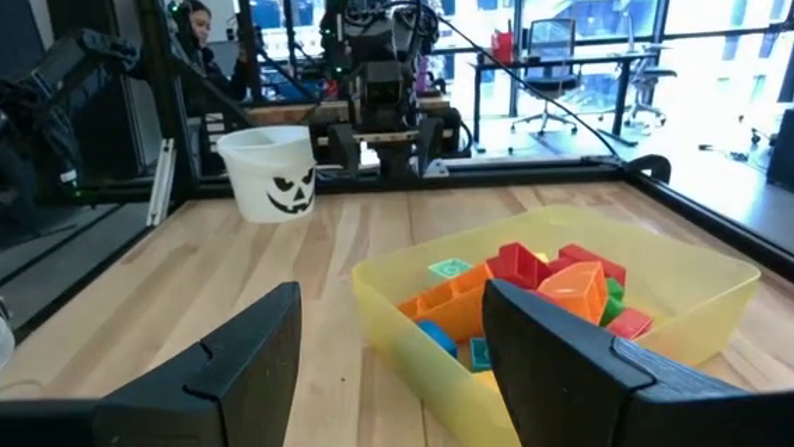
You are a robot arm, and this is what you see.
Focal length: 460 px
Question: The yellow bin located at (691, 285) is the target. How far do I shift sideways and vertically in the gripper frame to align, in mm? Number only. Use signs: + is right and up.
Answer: [+268, -121]

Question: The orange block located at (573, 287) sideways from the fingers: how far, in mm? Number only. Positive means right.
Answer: +144

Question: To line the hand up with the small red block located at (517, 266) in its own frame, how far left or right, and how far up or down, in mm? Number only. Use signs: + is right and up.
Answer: [+125, -111]

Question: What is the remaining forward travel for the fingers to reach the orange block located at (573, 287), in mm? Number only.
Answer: 196

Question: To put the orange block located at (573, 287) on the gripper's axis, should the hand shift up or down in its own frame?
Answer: down

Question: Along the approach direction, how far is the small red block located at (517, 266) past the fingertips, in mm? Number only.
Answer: 257

